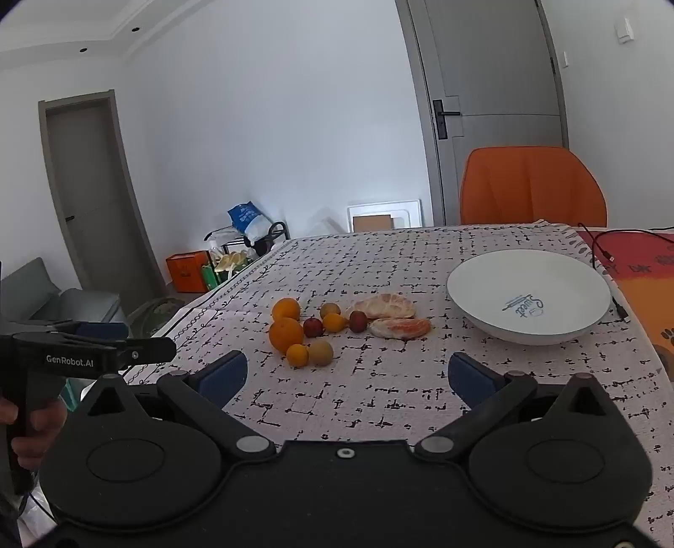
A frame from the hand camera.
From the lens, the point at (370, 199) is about 75.8 inches away.
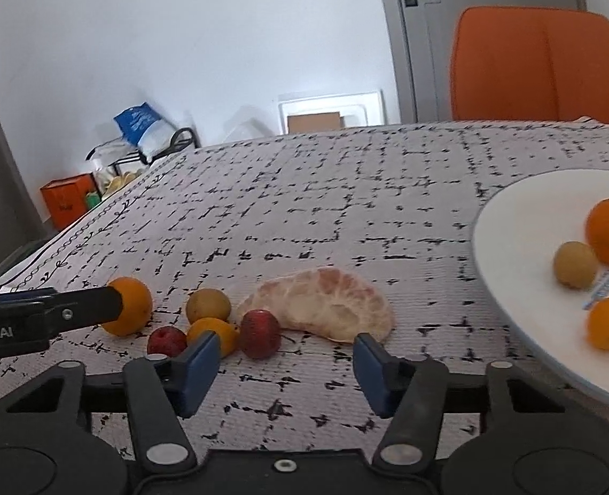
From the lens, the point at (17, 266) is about 14.3 inches away.
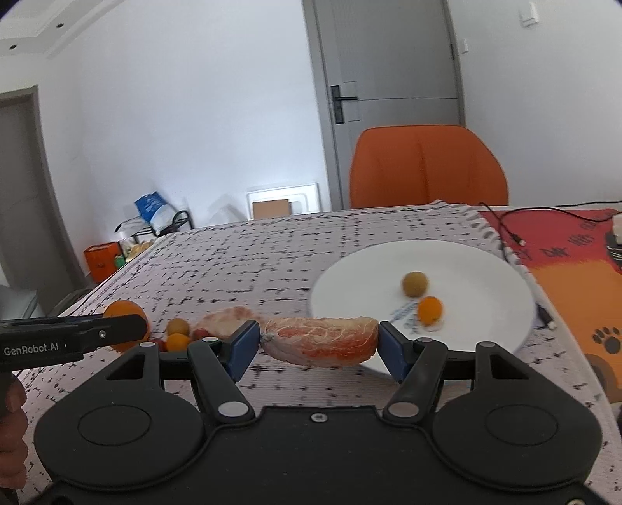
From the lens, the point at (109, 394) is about 2.0 inches away.
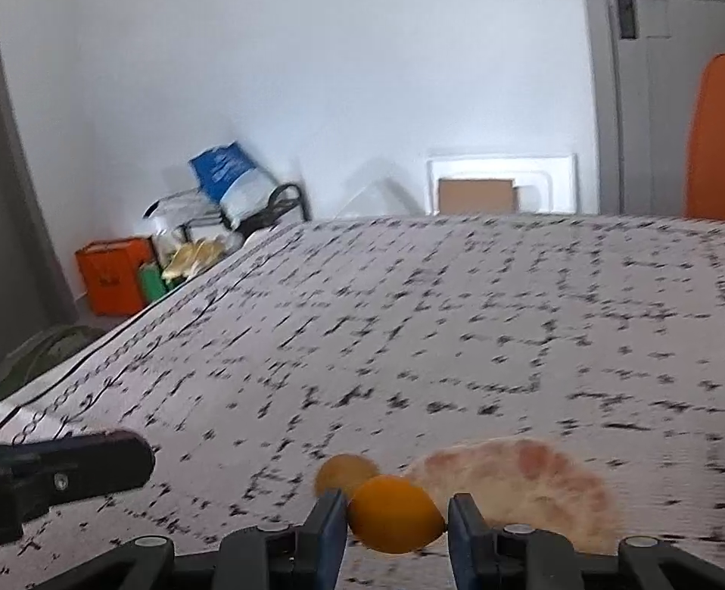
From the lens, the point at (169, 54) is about 77.6 inches away.
